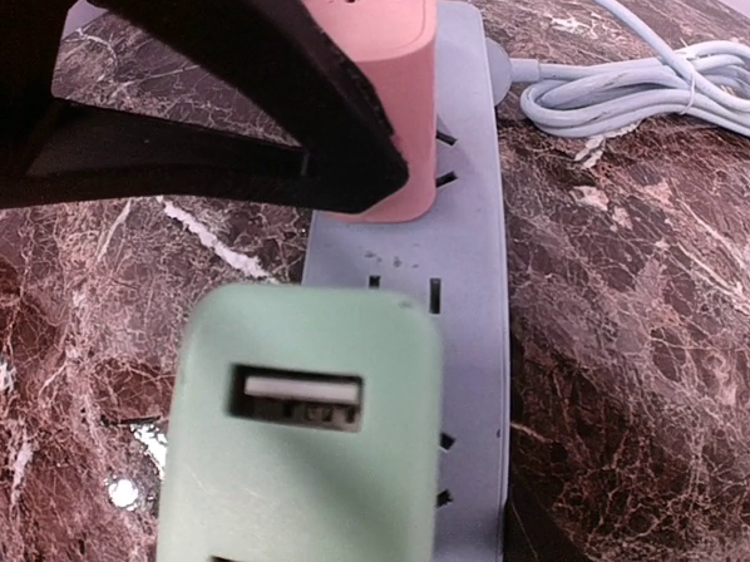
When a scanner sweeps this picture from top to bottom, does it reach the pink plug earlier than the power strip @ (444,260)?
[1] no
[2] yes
[2]
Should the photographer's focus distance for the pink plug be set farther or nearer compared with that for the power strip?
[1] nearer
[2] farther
[1]
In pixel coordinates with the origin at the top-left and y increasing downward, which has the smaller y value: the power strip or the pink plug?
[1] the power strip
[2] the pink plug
[2]
